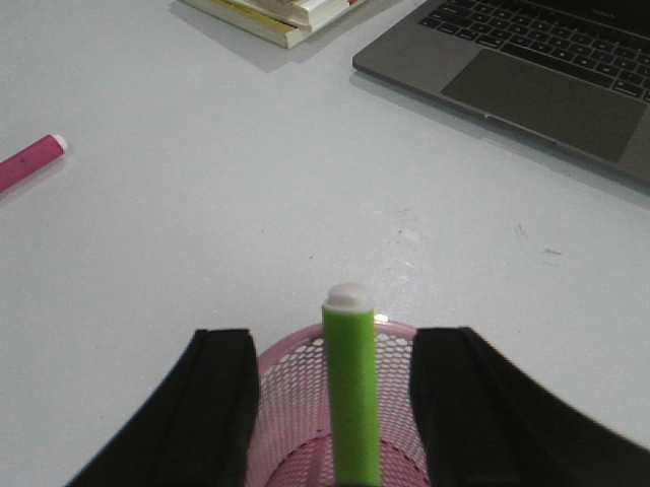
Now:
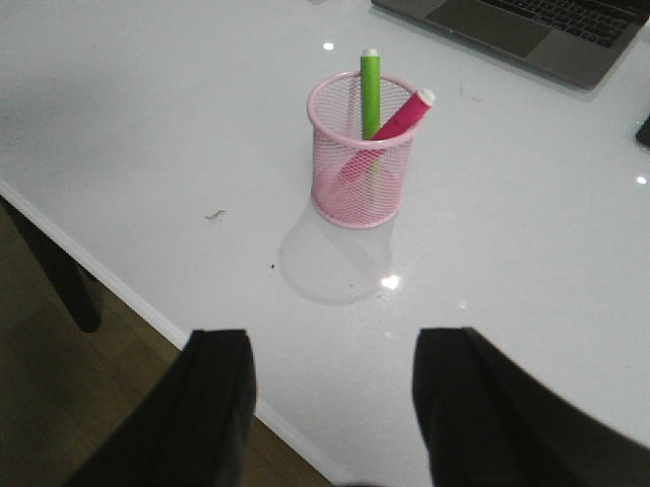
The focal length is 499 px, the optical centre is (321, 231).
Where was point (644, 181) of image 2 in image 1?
out of view
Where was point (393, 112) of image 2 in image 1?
hidden
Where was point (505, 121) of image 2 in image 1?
[616, 301]
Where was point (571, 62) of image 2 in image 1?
out of view
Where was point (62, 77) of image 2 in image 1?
out of view
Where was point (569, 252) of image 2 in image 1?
out of view
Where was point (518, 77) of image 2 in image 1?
[614, 200]
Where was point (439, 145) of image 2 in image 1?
hidden
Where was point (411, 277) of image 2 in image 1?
out of view
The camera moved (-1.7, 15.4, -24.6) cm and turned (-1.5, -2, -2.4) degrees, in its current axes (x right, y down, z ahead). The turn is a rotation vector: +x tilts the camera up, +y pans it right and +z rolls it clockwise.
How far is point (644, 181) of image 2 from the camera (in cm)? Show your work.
In image 1: out of view, so can't triangulate
Depth by eye ≈ 47.4 cm
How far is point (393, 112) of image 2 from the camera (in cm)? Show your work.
In image 1: hidden, so can't triangulate
Depth by eye ≈ 41.3 cm
